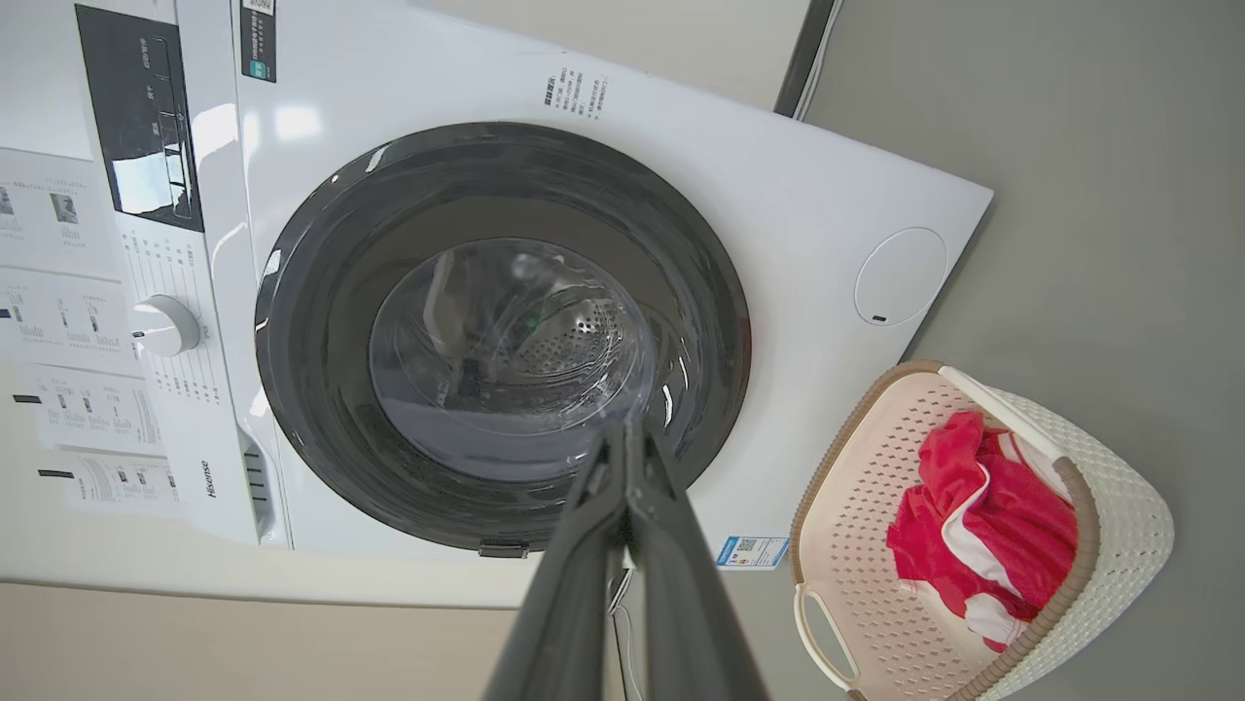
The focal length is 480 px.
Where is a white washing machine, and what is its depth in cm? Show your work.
Location: (478, 244)
Edge pixels: (129, 271), (936, 294)
Size in pixels = √((936 − 129)² + (294 − 271)²) = 807 px
Real size ≈ 79.8 cm
Depth = focal length × real size ÷ size in pixels = 480 × 79.8 ÷ 807 = 47.5 cm
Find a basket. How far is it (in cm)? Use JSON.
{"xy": [918, 658], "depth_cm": 44.4}
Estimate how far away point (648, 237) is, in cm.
42.9
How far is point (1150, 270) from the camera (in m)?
0.363
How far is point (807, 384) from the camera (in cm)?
55.7
